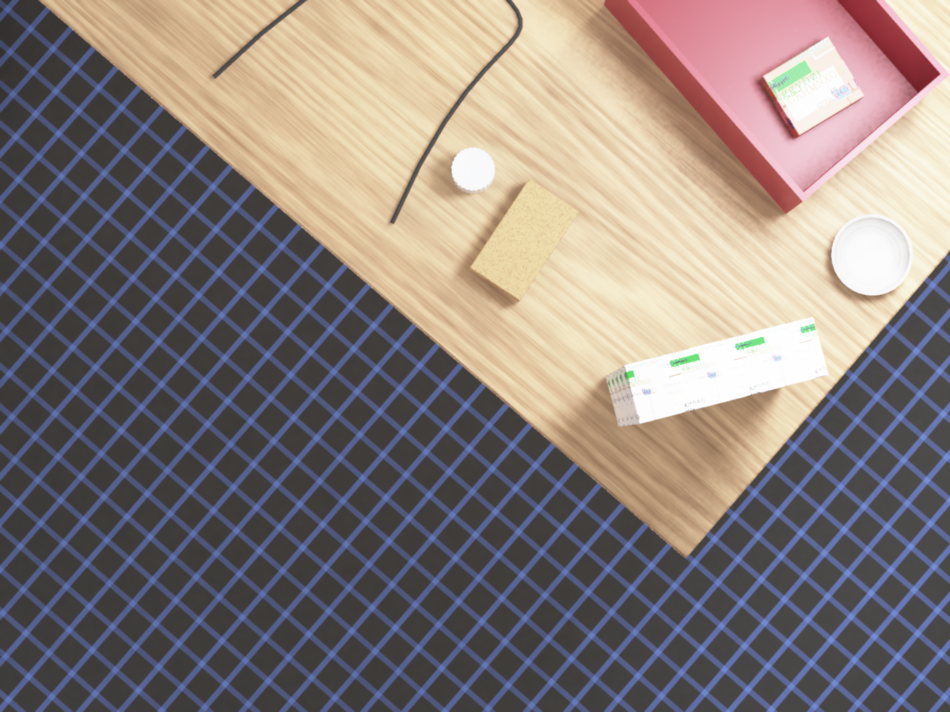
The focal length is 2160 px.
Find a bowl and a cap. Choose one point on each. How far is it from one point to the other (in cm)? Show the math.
Bowl: pixel (872, 255), depth ≈ 232.4 cm
Cap: pixel (473, 170), depth ≈ 230.0 cm
Gap across the image ≈ 43.8 cm
Depth gap = 232.4 - 230.0 = 2.4 cm
Total distance = √(gap across the image² + depth gap²) = √(43.8² + 2.4²) = 43.9 cm
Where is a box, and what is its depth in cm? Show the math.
Position in the image: (524, 240)
Edge pixels: (494, 285), (554, 195)
Size in the image = √((554 - 494)² + (285 - 195)²) = 108 px
True size ≈ 11.6 cm
Distance from the camera = focal length · true size / size in the image = 2160 · 11.6 / 108 = 232.0 cm
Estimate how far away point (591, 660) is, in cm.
317.4
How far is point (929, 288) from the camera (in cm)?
319.6
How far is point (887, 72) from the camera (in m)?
2.333
